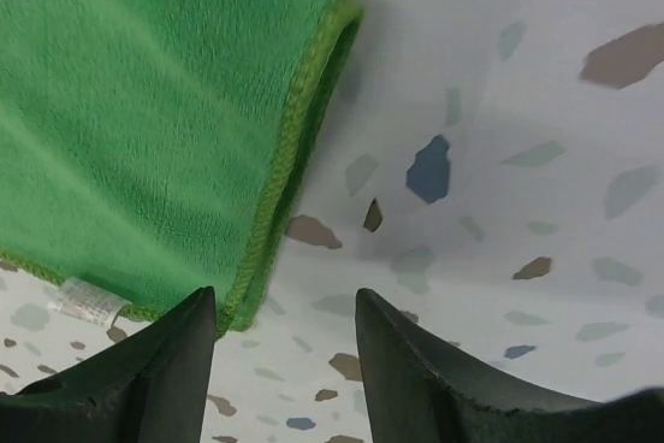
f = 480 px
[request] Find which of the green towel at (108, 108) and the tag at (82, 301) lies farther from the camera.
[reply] The tag
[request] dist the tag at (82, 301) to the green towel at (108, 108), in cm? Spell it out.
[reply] Eight centimetres
